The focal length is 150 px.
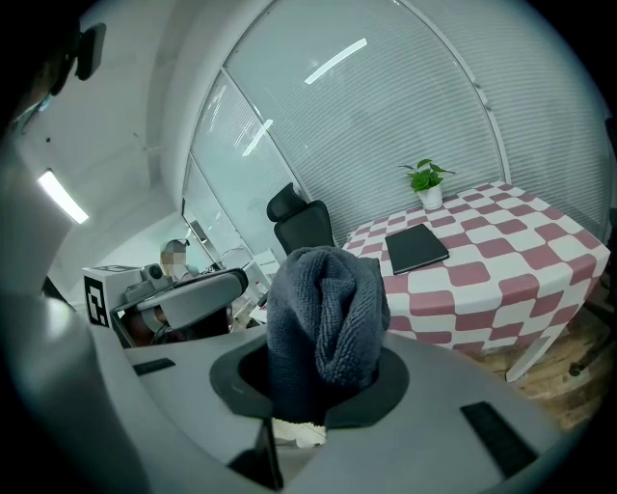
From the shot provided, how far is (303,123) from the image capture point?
0.70 m

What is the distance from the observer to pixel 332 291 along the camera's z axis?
6.8 cm

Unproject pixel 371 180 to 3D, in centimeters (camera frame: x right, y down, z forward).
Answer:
(33.4, -35.3, 70.9)

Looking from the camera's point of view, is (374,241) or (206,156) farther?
(206,156)

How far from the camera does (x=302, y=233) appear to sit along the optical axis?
0.96 m

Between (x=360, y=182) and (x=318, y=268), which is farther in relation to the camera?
(x=360, y=182)

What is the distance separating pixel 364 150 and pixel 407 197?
0.32m

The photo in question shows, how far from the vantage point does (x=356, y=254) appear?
22.43 inches

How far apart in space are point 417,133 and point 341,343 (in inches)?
32.87

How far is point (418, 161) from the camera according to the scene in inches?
20.92

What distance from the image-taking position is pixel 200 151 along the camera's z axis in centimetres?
125.6

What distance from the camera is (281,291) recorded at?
0.235 feet

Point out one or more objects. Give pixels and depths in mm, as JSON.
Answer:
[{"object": "bunched grey-blue cloth", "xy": [323, 317], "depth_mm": 62}, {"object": "notebook", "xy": [416, 248], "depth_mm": 362}, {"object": "potted plant", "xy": [424, 179], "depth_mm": 465}]

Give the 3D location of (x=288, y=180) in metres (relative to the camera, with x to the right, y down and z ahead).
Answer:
(-0.143, -0.453, 0.949)

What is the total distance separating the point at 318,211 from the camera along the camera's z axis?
82.0 cm

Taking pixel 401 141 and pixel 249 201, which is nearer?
pixel 401 141

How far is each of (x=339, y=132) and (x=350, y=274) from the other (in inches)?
33.29

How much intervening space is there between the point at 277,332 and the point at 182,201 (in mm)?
3548
